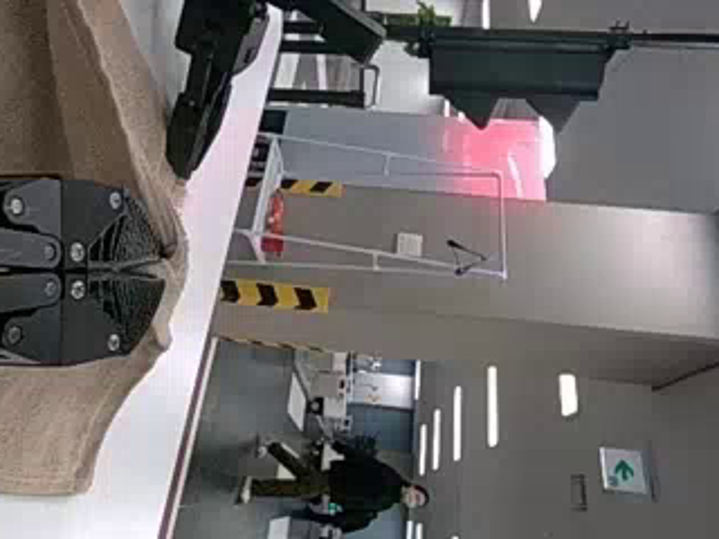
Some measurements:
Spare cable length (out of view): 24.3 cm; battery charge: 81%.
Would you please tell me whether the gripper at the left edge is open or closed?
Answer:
The gripper looks closed, with its jaws together.
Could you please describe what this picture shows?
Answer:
It is a sideways view of a black gripper at a brown cloth on a white table, with a person walking in the background of a large indoor space with pillars and yellow-and-black striped markings.
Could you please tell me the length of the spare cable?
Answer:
The spare cable is 24.3 cm long.
Seen from the camera, which is farther off, the towel near [12, 423] or the surface at [493, 133]?
Answer:
The farther one is the surface at [493, 133].
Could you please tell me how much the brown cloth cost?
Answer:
Sorry, the photo can't show that.
Which object lies further away from the lens, the surface at [333, 160] or the surface at [430, 68]?
Answer:
the surface at [333, 160]
